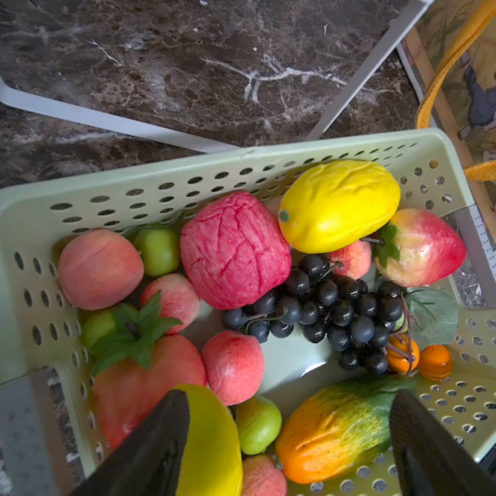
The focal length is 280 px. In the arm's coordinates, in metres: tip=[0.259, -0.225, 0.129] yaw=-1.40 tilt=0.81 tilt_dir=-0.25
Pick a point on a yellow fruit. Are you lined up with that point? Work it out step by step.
Yellow fruit: pixel (212, 438)
Where the gripper would land if it went straight down: (232, 374)
Offset right in the picture ≈ -0.019 m
Offset up in the picture ≈ -0.014 m
Picture right, in the arm's axes = (cos(yaw), sin(yaw)) = (cos(-1.40), sin(-1.40)) = (0.170, -0.985)
Picture up, in the arm's axes = (-sin(yaw), cos(yaw)) = (0.985, 0.170)
Move = offset right * picture right + offset up * picture up = -0.019 * (0.170, -0.985) + (-0.014) * (0.985, 0.170) = (-0.017, 0.016) m
Target = tip + move = (0.259, -0.225) + (-0.017, 0.016) = (0.242, -0.209) m
Distance to move = sqrt((-0.017)^2 + 0.016^2) = 0.023 m
Lined up (within 0.02 m)? 0.023 >= 0.02, so no
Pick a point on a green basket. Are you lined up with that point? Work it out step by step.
Green basket: pixel (3, 240)
Where the gripper would land if it went straight down: (232, 374)
Offset right in the picture ≈ -0.099 m
Offset up in the picture ≈ 0.055 m
Picture right, in the arm's axes = (cos(yaw), sin(yaw)) = (cos(-1.40), sin(-1.40)) = (0.170, -0.985)
Picture up, in the arm's axes = (-sin(yaw), cos(yaw)) = (0.985, 0.170)
Move = offset right * picture right + offset up * picture up = -0.099 * (0.170, -0.985) + 0.055 * (0.985, 0.170) = (0.037, 0.107) m
Target = tip + move = (0.259, -0.225) + (0.037, 0.107) = (0.296, -0.118) m
Distance to move = sqrt(0.037^2 + 0.107^2) = 0.113 m
Lined up (within 0.02 m)? 0.113 >= 0.02, so no
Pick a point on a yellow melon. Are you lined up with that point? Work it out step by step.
Yellow melon: pixel (339, 206)
Where the gripper would land if it went straight down: (232, 374)
Offset right in the picture ≈ 0.043 m
Offset up in the picture ≈ 0.085 m
Picture right, in the arm's axes = (cos(yaw), sin(yaw)) = (cos(-1.40), sin(-1.40)) = (0.170, -0.985)
Picture up, in the arm's axes = (-sin(yaw), cos(yaw)) = (0.985, 0.170)
Move = offset right * picture right + offset up * picture up = 0.043 * (0.170, -0.985) + 0.085 * (0.985, 0.170) = (0.091, -0.028) m
Target = tip + move = (0.259, -0.225) + (0.091, -0.028) = (0.350, -0.253) m
Distance to move = sqrt(0.091^2 + (-0.028)^2) = 0.095 m
Lined up (within 0.02 m)? 0.095 >= 0.02, so no
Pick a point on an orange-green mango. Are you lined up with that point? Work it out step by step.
Orange-green mango: pixel (333, 425)
Where the gripper would land if it went straight down: (232, 374)
Offset right in the picture ≈ 0.067 m
Offset up in the picture ≈ -0.033 m
Picture right, in the arm's axes = (cos(yaw), sin(yaw)) = (cos(-1.40), sin(-1.40)) = (0.170, -0.985)
Picture up, in the arm's axes = (-sin(yaw), cos(yaw)) = (0.985, 0.170)
Move = offset right * picture right + offset up * picture up = 0.067 * (0.170, -0.985) + (-0.033) * (0.985, 0.170) = (-0.021, -0.072) m
Target = tip + move = (0.259, -0.225) + (-0.021, -0.072) = (0.238, -0.297) m
Distance to move = sqrt((-0.021)^2 + (-0.072)^2) = 0.075 m
Lined up (within 0.02 m)? 0.075 >= 0.02, so no
